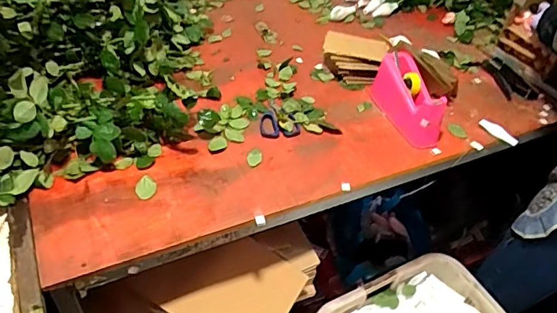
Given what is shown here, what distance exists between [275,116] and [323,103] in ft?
0.42

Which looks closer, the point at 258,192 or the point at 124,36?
the point at 258,192

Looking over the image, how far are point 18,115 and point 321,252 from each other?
0.89 m

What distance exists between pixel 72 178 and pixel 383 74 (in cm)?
66.8

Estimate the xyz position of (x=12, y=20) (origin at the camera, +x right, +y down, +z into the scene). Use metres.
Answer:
(-0.487, -0.250, 0.856)

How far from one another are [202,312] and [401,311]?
0.62m

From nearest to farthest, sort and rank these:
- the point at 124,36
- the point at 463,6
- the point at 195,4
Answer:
the point at 124,36 → the point at 195,4 → the point at 463,6

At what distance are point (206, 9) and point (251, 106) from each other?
1.284 ft

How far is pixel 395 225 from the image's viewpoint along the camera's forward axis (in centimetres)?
144.3

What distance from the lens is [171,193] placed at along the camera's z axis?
80.8 centimetres

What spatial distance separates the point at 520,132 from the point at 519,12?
355mm

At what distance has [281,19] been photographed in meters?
1.33

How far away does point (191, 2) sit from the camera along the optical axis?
119.2 cm

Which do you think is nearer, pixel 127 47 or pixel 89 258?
pixel 89 258

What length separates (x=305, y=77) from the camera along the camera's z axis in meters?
1.10

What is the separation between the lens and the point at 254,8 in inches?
51.09

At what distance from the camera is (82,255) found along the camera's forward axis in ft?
2.32

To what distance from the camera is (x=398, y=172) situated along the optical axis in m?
0.90

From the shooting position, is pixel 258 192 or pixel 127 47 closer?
pixel 258 192

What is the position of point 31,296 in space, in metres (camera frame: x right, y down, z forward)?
(-0.346, 0.197, 0.656)

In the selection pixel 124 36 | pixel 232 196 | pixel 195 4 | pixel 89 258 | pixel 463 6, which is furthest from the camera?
pixel 463 6

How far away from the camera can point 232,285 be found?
89.4 centimetres

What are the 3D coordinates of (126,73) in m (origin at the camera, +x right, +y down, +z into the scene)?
(-0.320, -0.176, 0.986)
